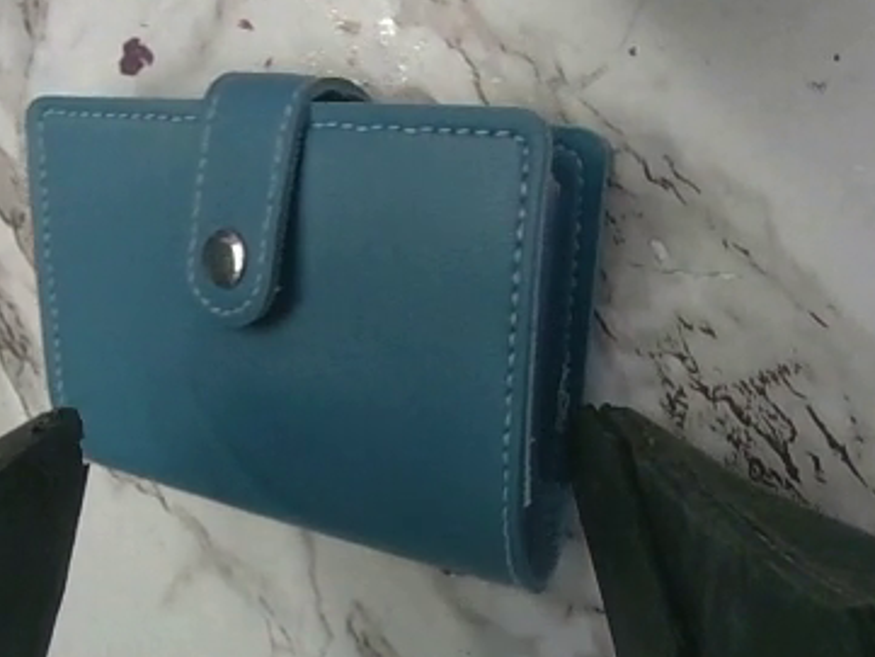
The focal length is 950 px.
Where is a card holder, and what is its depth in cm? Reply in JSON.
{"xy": [318, 292], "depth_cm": 15.1}
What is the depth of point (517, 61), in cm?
15.3
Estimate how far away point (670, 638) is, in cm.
11.2
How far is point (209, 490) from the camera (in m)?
0.177
